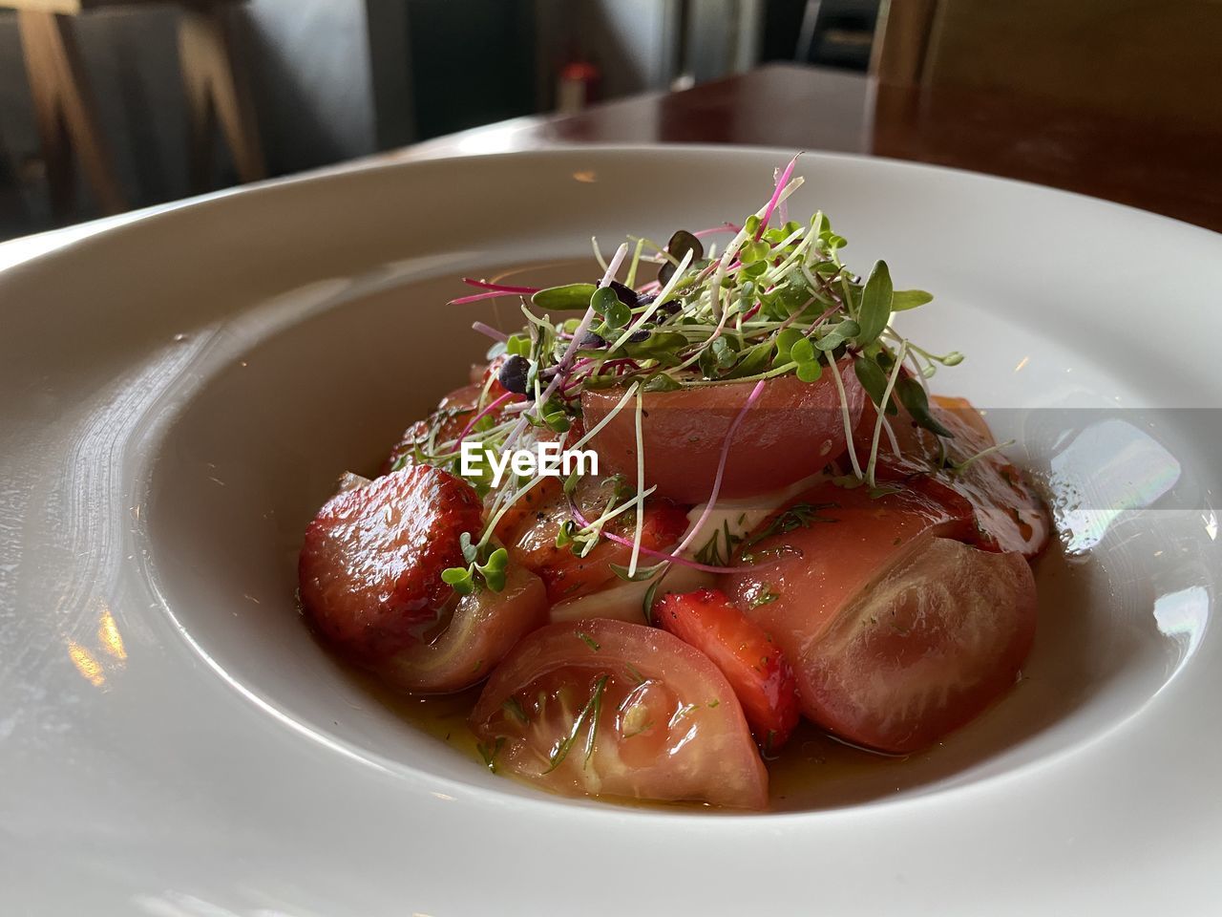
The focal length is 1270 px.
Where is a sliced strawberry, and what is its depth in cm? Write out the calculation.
Location: (384, 559)
Endpoints: (326, 634), (448, 474)
Apparent size = √((448 − 326)² + (634 − 474)²) = 201 px
True size ≈ 2.9 cm
Depth = focal length × true size ÷ apparent size = 1270 × 2.9 ÷ 201 = 18.3 cm
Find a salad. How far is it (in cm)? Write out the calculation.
Location: (690, 524)
Endpoints: (300, 580), (1026, 481)
Apparent size = √((1026 − 300)² + (580 − 481)²) = 733 px
True size ≈ 10.2 cm
Depth = focal length × true size ÷ apparent size = 1270 × 10.2 ÷ 733 = 17.7 cm
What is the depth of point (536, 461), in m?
0.189
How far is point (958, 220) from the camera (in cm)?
23.5
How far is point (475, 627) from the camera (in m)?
0.175
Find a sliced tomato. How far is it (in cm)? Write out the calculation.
Location: (889, 612)
Endpoints: (751, 544), (1013, 676)
Apparent size = √((1013 − 751)² + (676 − 544)²) = 293 px
True size ≈ 3.9 cm
Depth = focal length × true size ÷ apparent size = 1270 × 3.9 ÷ 293 = 16.9 cm
